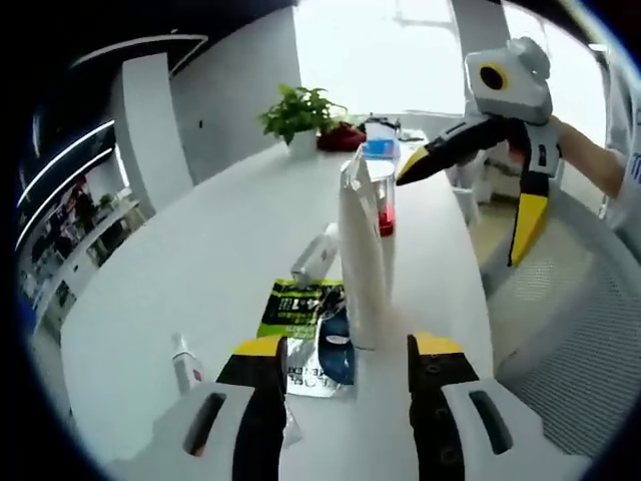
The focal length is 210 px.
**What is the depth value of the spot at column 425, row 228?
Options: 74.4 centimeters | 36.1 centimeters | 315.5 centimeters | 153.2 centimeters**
36.1 centimeters

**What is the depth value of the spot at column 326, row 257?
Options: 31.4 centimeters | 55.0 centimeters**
31.4 centimeters

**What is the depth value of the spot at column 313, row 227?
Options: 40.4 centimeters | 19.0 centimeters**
40.4 centimeters

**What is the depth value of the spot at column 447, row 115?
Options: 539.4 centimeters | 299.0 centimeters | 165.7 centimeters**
165.7 centimeters

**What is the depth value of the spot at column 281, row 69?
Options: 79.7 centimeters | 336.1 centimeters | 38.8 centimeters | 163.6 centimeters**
163.6 centimeters

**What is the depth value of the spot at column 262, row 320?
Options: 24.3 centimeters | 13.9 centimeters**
24.3 centimeters

